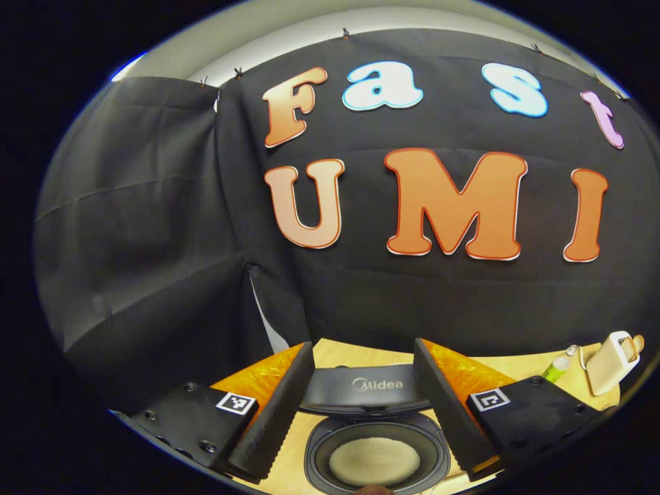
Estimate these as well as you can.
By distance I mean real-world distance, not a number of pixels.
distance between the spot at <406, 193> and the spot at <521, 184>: 311 mm
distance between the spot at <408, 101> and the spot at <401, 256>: 509 mm
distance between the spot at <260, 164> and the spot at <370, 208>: 500 mm
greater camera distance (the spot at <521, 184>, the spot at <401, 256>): the spot at <401, 256>
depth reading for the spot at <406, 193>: 524 mm
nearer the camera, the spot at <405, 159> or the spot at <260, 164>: the spot at <405, 159>
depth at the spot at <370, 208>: 597 mm
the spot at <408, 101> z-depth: 446 mm
